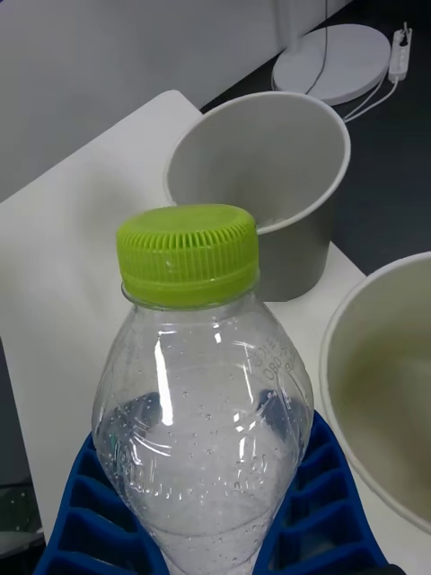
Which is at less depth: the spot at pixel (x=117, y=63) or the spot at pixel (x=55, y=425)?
the spot at pixel (x=55, y=425)
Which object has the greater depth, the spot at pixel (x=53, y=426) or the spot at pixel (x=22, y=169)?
the spot at pixel (x=22, y=169)
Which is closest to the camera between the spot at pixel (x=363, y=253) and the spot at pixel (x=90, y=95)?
the spot at pixel (x=363, y=253)
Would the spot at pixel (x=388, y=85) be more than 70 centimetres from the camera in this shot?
yes
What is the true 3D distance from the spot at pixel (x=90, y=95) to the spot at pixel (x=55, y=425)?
153 centimetres
